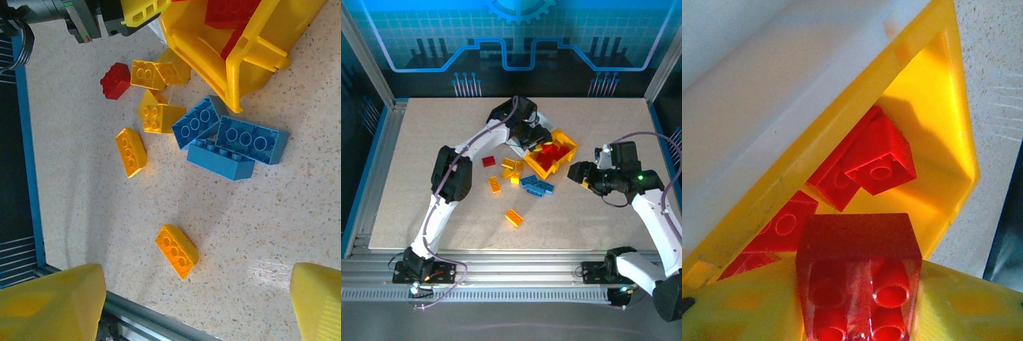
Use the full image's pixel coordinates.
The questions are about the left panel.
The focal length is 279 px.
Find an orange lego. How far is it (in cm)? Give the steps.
Position in the image: (175, 250)
Edges: (162, 226), (192, 268)
Size in the image = sqrt((192 - 162)^2 + (268 - 226)^2) = 52 px
Actual size: about 6.3 cm
Depth = focal length * actual size / size in the image = 279 * 6.3 / 52 = 33.8 cm
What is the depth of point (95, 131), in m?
0.48
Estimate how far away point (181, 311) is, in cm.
37.2
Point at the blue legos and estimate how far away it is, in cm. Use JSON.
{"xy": [235, 142], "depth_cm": 27.2}
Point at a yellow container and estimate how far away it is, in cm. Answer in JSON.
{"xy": [249, 50], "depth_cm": 19.7}
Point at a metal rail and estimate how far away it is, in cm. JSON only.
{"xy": [142, 320], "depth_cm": 43.9}
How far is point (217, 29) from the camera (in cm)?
29.0
